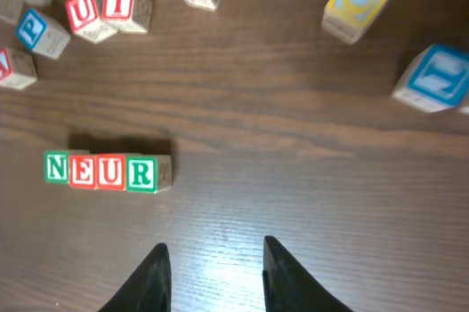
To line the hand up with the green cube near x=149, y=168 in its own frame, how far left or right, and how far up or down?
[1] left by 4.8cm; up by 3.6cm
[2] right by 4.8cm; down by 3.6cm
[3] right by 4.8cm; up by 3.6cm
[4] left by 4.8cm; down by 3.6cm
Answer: [4]
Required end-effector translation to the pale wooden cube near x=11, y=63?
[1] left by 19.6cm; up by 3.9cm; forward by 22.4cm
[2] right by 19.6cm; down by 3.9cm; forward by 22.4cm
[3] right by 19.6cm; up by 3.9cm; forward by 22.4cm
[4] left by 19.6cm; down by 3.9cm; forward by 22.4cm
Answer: [1]
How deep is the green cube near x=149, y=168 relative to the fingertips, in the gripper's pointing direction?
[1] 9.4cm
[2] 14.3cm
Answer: [2]
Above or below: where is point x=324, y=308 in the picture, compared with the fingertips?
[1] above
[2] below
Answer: [2]
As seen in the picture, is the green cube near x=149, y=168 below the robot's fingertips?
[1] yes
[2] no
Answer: [2]
